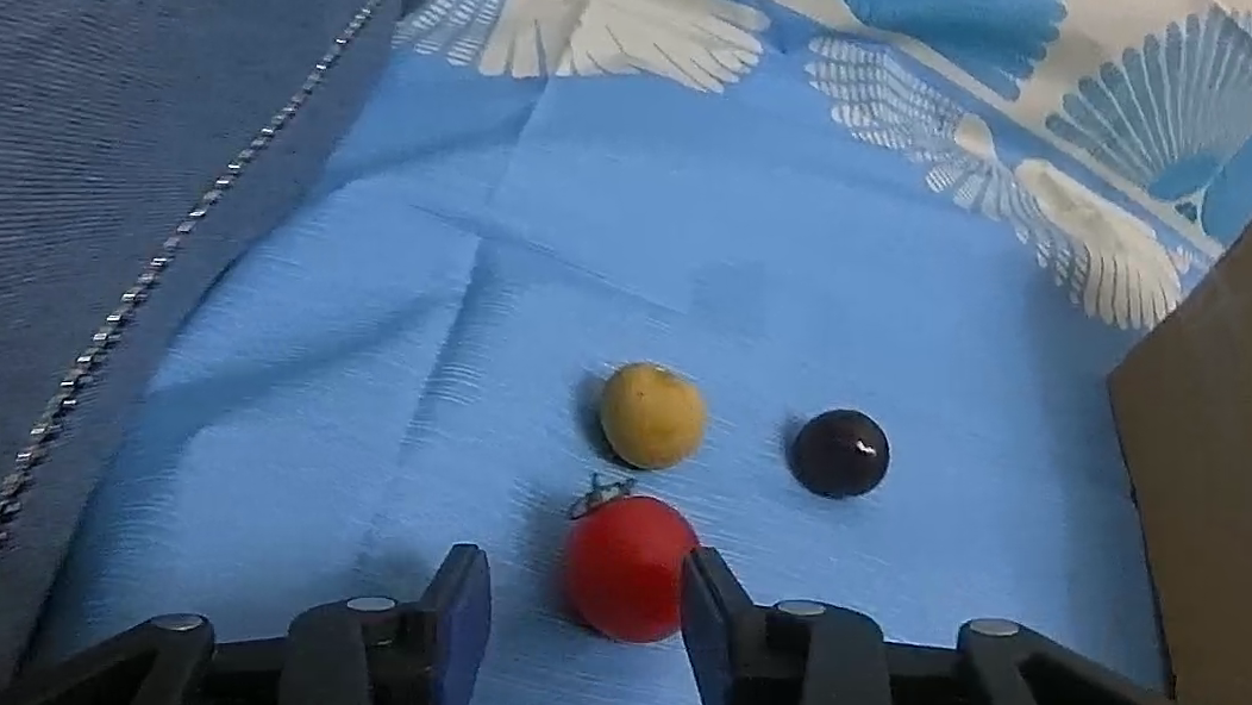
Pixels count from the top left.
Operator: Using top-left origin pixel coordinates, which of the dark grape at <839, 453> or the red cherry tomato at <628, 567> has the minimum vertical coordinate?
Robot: the dark grape
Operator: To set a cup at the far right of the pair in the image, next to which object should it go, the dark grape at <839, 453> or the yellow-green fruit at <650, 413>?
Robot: the dark grape
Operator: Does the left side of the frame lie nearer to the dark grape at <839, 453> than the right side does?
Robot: no
